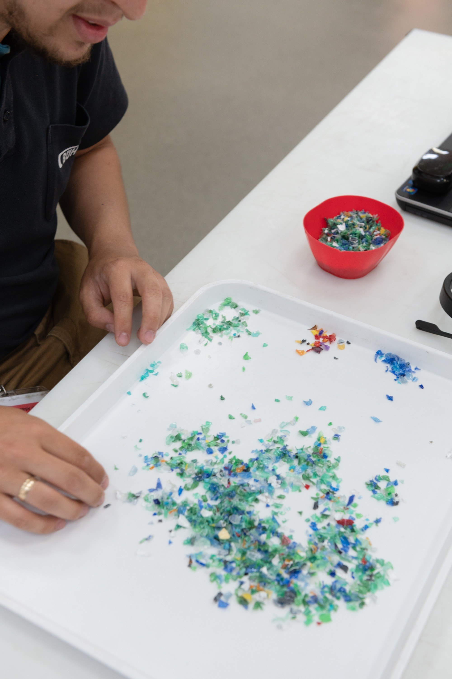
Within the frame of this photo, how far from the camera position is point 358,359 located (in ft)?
2.66

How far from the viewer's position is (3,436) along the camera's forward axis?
0.62 meters

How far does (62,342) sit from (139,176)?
5.37ft

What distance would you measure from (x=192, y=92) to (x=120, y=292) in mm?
2447

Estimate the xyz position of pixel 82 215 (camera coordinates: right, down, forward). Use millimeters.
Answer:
(-265, -230, 1058)

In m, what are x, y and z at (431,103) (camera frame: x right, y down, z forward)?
(0.47, -0.54, 1.30)

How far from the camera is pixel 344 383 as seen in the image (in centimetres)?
78

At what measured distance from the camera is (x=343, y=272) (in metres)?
0.91

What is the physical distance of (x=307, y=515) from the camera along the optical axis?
0.64m

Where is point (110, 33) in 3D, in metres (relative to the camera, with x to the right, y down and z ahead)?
(-0.68, -1.80, 3.36)

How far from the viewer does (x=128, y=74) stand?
3082 millimetres

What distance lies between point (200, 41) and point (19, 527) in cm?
336

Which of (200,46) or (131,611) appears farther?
(200,46)

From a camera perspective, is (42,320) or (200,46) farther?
(200,46)

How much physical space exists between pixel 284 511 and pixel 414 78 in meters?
1.16

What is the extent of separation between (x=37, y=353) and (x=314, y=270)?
0.51 meters

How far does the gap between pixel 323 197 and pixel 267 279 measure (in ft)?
0.82

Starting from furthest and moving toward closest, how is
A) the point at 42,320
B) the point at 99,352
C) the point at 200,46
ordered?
the point at 200,46
the point at 42,320
the point at 99,352

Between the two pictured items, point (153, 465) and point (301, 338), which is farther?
point (301, 338)

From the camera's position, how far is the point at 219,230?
1.02m

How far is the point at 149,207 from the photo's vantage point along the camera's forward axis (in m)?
2.37

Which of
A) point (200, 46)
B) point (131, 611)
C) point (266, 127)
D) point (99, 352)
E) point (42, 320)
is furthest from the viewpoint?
point (200, 46)

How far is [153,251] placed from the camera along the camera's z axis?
2.20 metres
